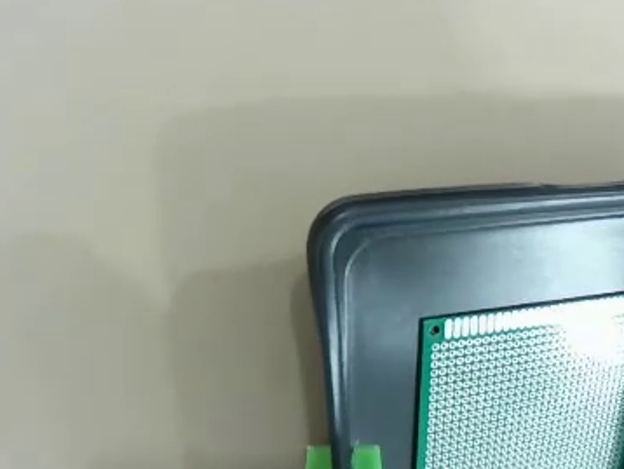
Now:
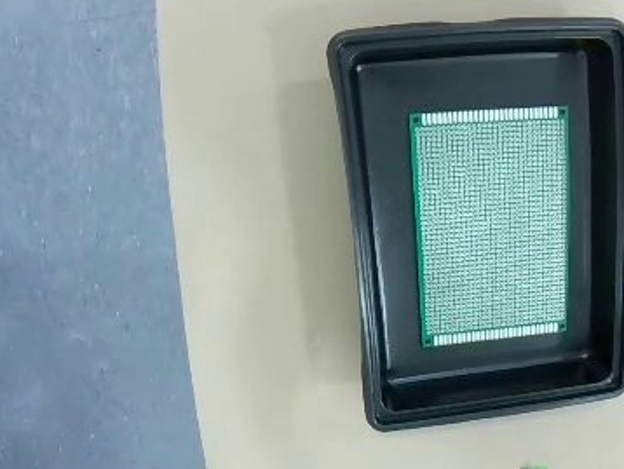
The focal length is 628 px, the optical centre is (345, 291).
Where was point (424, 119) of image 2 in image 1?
[447, 322]
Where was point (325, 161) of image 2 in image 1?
[260, 413]
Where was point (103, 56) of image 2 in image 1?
out of view
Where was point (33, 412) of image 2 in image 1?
out of view
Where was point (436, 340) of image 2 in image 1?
out of view
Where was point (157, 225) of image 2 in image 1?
out of view
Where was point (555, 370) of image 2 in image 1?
out of view
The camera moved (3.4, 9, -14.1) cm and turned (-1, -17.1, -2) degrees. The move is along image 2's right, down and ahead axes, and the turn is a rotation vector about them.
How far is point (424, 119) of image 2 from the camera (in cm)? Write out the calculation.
Same point in image 1: (447, 322)
Lens distortion: small
Corrected for the turn = (447, 322) rotated by (1, 17.1, 2) degrees = (654, 321)
Parallax in x = 654 - 424 = 230 px
Pixels from centre = 654 - 345 = 309 px
Depth = (focal length * move right - pixels from centre * move ahead) / parallax = (628 * 3.4 - 309 * (-14.1)) / 230 = (2135.2 - (-4356.9)) / 230 = 6492.1 / 230 = 28.2 cm
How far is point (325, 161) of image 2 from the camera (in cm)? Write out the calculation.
Same point in image 1: (260, 413)
Lens distortion: small
Corrected for the turn = (260, 413) rotated by (1, 17.1, 2) degrees = (445, 402)
Parallax in y = 402 - 161 = 241 px
Pixels from centre = 402 - 291 = 111 px
Depth = (focal length * move down - pixels from centre * move ahead) / parallax = (628 * 9 - 111 * (-14.1)) / 241 = (5652 - (-1565.1)) / 241 = 7217.1 / 241 = 29.9 cm
